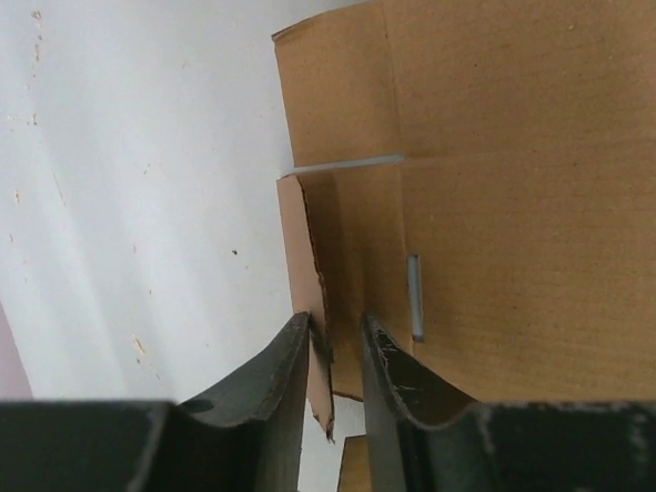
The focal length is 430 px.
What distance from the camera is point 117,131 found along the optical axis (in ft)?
0.816

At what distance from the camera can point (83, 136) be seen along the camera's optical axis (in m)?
0.277

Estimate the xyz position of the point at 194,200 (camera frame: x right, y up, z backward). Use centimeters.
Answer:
(-6.5, 2.2, -21.4)

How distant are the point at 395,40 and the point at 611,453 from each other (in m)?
0.127

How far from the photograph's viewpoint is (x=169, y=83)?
0.688 ft

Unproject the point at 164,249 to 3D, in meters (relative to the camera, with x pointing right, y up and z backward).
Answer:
(-0.090, -0.002, -0.240)

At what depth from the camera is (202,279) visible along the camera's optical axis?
0.730 feet

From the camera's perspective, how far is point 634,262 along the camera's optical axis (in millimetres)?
103

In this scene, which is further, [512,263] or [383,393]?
[512,263]

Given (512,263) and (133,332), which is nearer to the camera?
(512,263)

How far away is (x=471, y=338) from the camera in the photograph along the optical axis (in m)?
0.133

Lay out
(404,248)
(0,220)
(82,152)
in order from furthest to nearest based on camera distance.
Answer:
(0,220) → (82,152) → (404,248)

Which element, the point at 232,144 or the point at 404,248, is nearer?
the point at 404,248

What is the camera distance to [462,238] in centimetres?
12.9

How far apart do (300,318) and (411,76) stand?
0.085 metres

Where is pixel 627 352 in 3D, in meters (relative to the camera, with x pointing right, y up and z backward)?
(0.076, -0.027, -0.106)

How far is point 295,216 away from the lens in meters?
0.163

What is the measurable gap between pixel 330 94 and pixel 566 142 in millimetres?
77

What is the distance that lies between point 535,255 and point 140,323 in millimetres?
242

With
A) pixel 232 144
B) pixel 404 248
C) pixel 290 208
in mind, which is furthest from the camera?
pixel 232 144

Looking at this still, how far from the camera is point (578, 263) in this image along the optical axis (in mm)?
110

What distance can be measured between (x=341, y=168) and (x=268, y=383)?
0.287ft

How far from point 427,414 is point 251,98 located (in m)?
0.146
